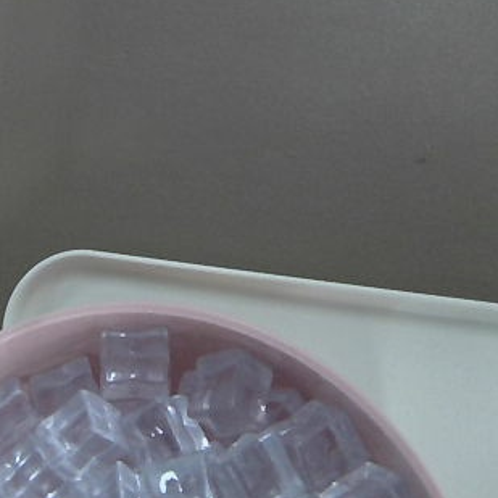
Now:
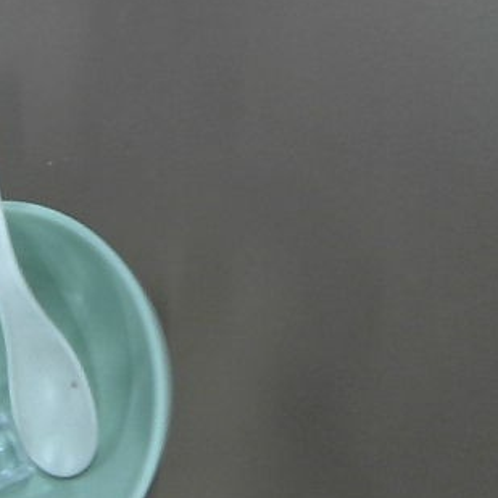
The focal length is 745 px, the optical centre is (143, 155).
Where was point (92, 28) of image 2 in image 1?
out of view
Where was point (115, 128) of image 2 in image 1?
out of view
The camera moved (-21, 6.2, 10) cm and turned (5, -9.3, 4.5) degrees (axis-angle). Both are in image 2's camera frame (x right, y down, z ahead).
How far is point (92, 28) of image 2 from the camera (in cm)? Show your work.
In image 1: out of view, so can't triangulate
Depth: about 34.6 cm
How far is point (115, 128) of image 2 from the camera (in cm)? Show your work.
In image 1: out of view, so can't triangulate
Depth: about 33.1 cm
